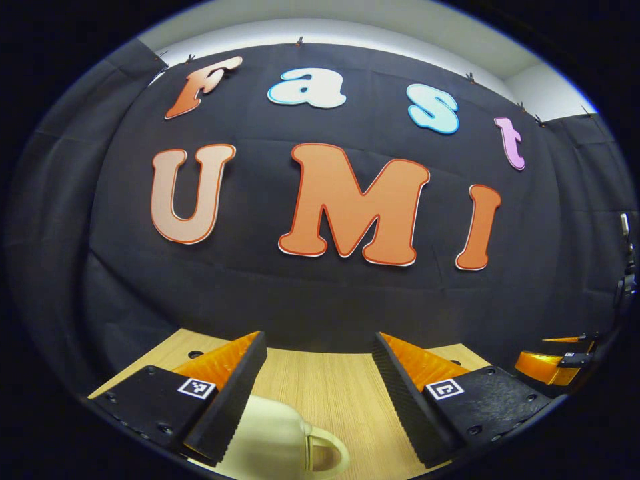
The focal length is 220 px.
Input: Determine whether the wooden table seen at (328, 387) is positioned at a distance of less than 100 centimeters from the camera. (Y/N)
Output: Y.
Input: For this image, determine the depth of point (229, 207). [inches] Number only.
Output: 19.4
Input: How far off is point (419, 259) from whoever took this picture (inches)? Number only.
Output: 20.6
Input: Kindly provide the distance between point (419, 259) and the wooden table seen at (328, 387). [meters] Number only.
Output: 0.491
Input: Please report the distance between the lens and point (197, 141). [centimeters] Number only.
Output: 47.5
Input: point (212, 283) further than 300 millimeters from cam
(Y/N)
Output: Y.
